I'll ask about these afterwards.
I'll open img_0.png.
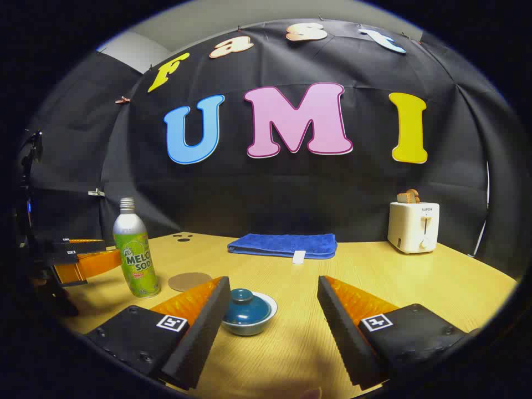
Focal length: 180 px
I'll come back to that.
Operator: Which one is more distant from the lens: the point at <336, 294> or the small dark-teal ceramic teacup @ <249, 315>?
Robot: the small dark-teal ceramic teacup @ <249, 315>
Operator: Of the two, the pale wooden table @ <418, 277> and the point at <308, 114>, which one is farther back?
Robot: the point at <308, 114>
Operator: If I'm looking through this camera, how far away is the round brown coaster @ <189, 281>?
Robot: roughly 33.9 cm
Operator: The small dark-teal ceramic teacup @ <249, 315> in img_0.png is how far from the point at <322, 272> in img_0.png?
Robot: roughly 29.3 cm
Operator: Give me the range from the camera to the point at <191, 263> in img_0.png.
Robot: roughly 46.3 cm
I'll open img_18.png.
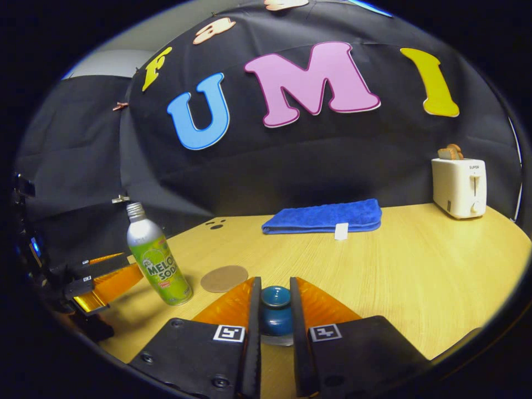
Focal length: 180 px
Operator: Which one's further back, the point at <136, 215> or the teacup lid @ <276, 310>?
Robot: the point at <136, 215>
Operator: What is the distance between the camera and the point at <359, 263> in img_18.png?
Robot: roughly 28.4 cm
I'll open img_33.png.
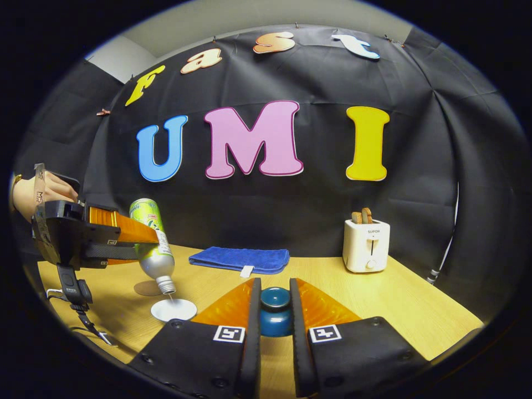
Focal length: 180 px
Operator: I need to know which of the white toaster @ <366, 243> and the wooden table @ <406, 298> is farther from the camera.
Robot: the white toaster
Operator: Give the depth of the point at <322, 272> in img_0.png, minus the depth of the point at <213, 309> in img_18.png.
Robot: 30.8 cm
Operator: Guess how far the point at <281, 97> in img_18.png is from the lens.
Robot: roughly 49.8 cm
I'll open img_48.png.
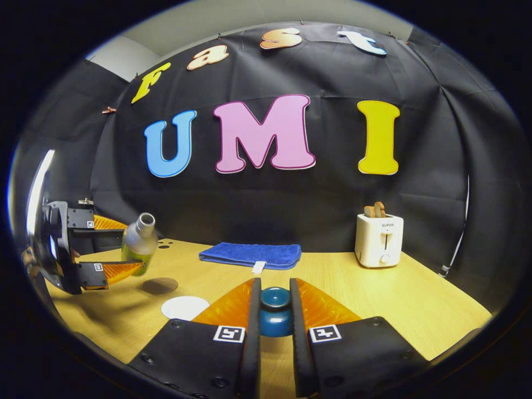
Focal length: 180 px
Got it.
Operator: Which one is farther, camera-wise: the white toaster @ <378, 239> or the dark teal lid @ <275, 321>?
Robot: the white toaster
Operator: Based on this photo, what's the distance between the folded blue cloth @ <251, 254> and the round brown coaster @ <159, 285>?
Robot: roughly 35.1 cm
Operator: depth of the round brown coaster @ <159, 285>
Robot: roughly 37.4 cm
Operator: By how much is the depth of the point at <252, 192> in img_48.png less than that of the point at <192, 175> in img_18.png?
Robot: 13.5 cm
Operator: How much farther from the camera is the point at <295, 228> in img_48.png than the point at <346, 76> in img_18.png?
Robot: 30.4 cm
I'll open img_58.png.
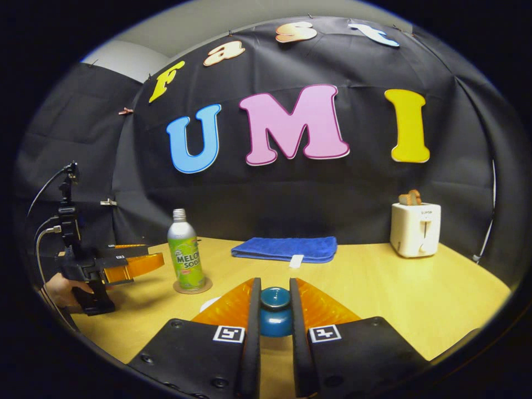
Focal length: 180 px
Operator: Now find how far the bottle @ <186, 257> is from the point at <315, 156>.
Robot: roughly 53.2 cm
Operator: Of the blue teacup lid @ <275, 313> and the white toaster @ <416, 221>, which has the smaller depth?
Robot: the blue teacup lid
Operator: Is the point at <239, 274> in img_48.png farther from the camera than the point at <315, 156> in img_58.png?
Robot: no
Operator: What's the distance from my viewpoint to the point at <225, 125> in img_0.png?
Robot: roughly 67.0 cm
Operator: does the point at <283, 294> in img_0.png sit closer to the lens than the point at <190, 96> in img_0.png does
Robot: yes
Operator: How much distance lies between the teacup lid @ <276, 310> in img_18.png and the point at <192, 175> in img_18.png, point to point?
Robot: roughly 84.2 cm
